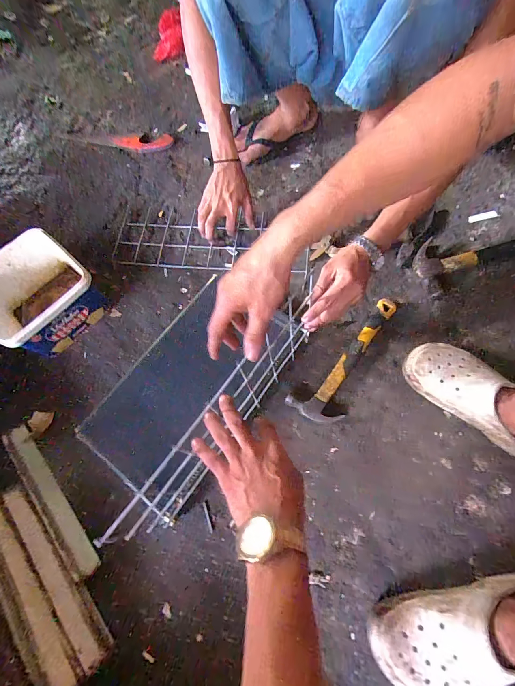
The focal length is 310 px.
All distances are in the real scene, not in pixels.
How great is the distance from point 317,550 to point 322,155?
0.859 metres

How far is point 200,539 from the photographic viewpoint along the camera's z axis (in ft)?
1.671

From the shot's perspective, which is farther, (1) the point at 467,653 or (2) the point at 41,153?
(2) the point at 41,153

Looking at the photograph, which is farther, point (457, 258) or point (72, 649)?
point (457, 258)

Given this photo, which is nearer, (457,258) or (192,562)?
(192,562)

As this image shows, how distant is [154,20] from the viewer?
849mm

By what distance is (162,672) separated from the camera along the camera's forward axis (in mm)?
420

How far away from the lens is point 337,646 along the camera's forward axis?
455 mm

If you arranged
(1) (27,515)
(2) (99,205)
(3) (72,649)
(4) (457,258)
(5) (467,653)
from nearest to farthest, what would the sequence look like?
1. (5) (467,653)
2. (3) (72,649)
3. (1) (27,515)
4. (4) (457,258)
5. (2) (99,205)

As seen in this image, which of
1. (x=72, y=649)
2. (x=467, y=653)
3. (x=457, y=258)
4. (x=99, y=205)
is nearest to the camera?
(x=467, y=653)

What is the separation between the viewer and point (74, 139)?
2.507 feet

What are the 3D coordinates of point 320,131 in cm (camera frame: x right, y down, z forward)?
(15.8, -52.9, 77.9)

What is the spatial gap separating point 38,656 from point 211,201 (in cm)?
77.1

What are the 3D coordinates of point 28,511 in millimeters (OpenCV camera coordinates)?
(-374, 276, 510)

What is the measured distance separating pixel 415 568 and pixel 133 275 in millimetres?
733

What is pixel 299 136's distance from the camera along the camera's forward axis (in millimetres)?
776

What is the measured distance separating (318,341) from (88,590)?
0.548m

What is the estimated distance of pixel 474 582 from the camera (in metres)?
0.425

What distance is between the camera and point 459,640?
388 millimetres

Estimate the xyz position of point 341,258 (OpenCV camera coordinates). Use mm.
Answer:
(138, -139, 512)

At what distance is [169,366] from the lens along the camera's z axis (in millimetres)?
592

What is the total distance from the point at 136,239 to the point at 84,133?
322mm

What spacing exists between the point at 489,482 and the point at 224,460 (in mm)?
437
